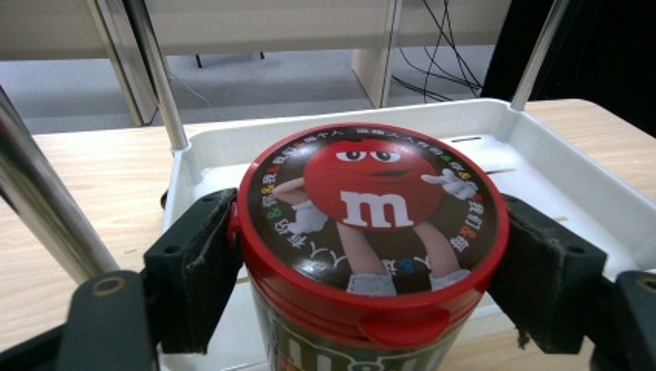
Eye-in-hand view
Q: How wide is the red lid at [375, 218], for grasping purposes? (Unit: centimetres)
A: 5.6 centimetres
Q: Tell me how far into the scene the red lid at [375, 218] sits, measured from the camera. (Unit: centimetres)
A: 7.2 centimetres
